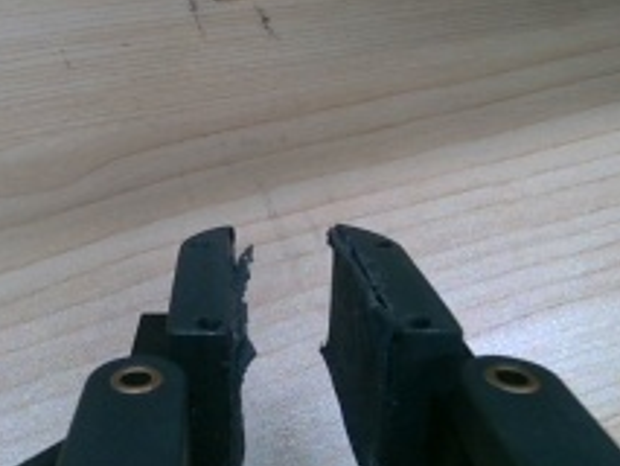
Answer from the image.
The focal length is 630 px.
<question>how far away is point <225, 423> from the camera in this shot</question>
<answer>~77 mm</answer>
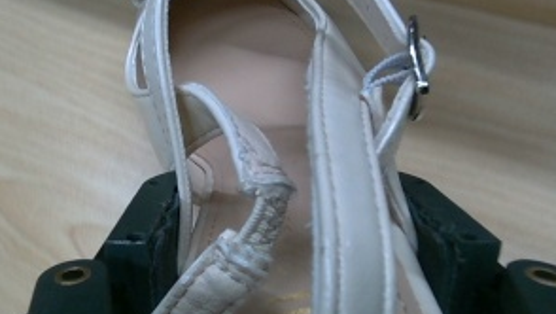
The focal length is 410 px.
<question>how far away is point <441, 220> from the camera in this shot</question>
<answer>~81 mm</answer>
